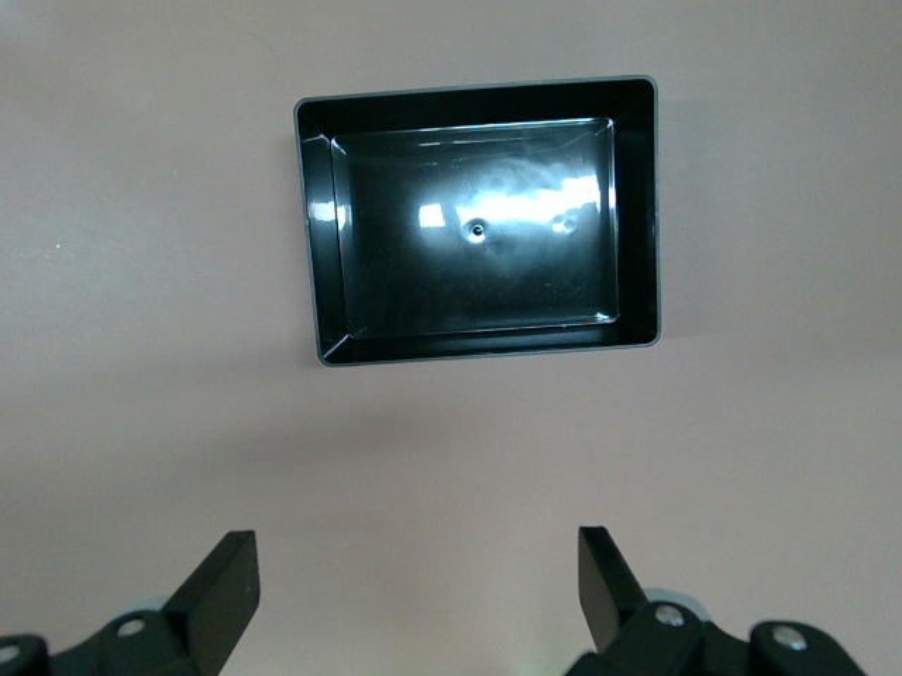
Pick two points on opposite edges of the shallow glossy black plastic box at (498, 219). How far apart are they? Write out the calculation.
True size ≈ 33.5 cm
Edges: (307, 232), (656, 210)
Size in the image = √((656 - 307)² + (232 - 210)²) = 350 px
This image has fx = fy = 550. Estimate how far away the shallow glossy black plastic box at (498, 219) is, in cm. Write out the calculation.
Distance from the camera = focal length · true size / size in the image = 550 · 33.5 / 350 = 52.6 cm
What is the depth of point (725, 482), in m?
0.625
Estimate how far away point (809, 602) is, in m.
0.647
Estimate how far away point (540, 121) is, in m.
0.564
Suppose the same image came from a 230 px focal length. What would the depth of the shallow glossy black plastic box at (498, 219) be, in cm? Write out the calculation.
Distance from the camera = focal length · true size / size in the image = 230 · 33.5 / 350 = 22.0 cm
